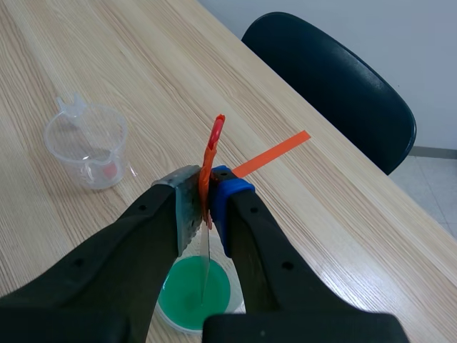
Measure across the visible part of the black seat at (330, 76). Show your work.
Actual size ≈ 40.9 cm
Endpoints: (264, 15), (410, 149)
Apparent size = sqrt((410 - 264)^2 + (149 - 15)^2) = 198 px
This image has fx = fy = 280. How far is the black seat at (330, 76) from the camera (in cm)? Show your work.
Distance = focal length * actual size / apparent size = 280 * 40.9 / 198 = 57.8 cm
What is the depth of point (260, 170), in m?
0.46
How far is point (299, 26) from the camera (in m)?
0.59
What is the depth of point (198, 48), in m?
0.60
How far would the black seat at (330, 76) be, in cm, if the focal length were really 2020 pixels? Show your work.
Distance = focal length * actual size / apparent size = 2020 * 40.9 / 198 = 417.3 cm
